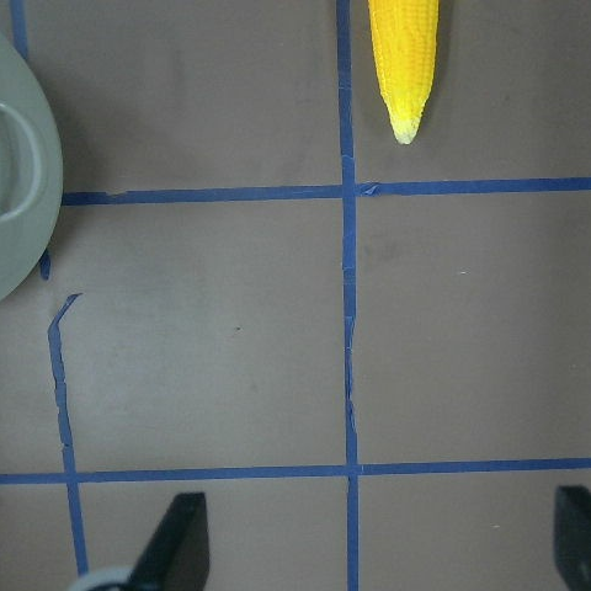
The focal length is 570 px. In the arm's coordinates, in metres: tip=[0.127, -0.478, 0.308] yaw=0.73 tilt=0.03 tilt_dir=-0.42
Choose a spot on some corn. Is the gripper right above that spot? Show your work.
Corn: pixel (402, 24)
Spot straight below the gripper: (348, 318)
Offset right in the image ≈ 0.040 m
Offset up in the image ≈ 0.208 m
Image right, in the arm's axes = (cos(yaw), sin(yaw)) = (cos(0.73), sin(0.73)) = (0.745, 0.667)
Image up, in the arm's axes = (-sin(yaw), cos(yaw)) = (-0.667, 0.745)
Move = offset right · image right + offset up · image up = 0.040 · (0.745, 0.667) + 0.208 · (-0.667, 0.745) = (-0.109, 0.182) m
Target = tip + move = (0.127, -0.478) + (-0.109, 0.182) = (0.018, -0.296) m
Length of the move = √((-0.109)² + 0.182²) = 0.212 m
Lined up (within 0.02 m)? 0.212 ≥ 0.02, so no
